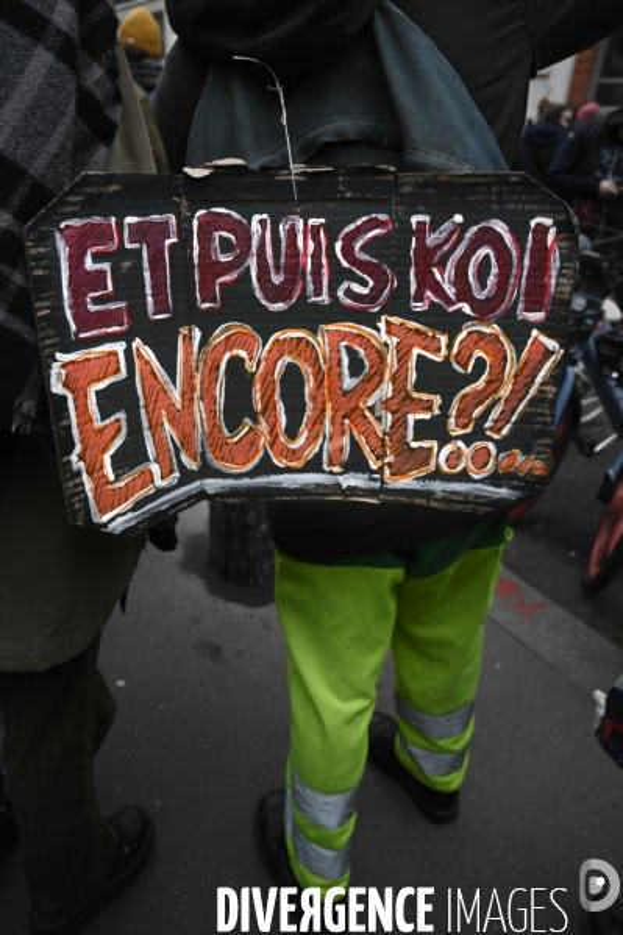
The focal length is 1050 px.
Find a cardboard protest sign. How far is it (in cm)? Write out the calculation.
Position in the image: (299, 337)
Endpoints: (41, 347), (566, 328)
Size in pixels = √((566 - 41)² + (347 - 328)²) = 525 px
Real size ≈ 64.2 cm
Depth = focal length · real size / size in pixels = 1050 · 64.2 / 525 = 128.4 cm
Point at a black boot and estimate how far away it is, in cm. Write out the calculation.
Position in the image: (121, 870)
Endpoints: (67, 934), (150, 817)
Size in pixels = √((150 - 67)² + (934 - 817)²) = 143 px
Real size ≈ 26.0 cm
Depth = focal length · real size / size in pixels = 1050 · 26.0 / 143 = 190.9 cm
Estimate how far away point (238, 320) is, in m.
1.289
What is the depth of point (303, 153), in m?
1.324
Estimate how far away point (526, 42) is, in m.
1.355
